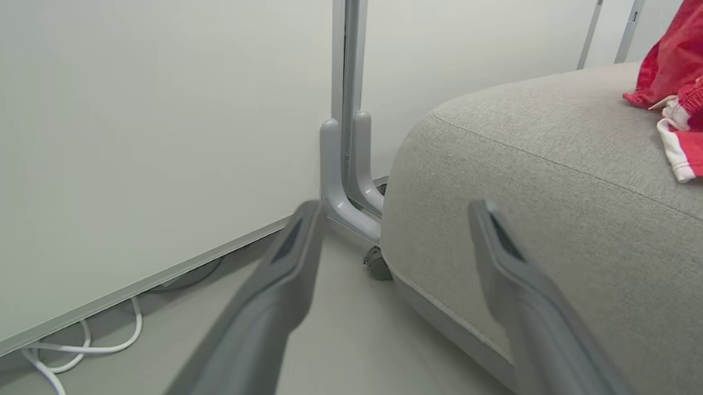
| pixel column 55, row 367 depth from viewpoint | 53cm |
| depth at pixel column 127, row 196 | 50cm |
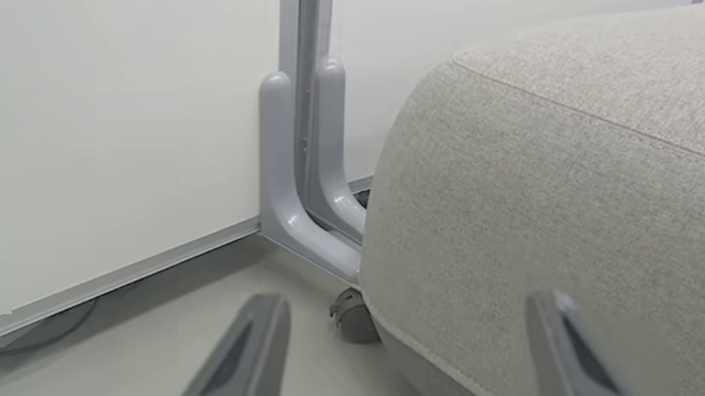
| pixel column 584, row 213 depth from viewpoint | 36cm |
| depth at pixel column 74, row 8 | 51cm |
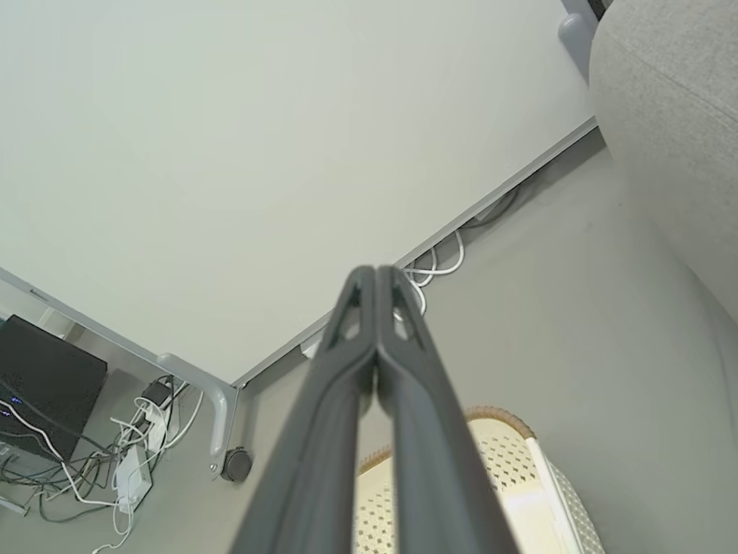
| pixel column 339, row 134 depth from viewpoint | 69cm |
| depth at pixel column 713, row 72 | 25cm |
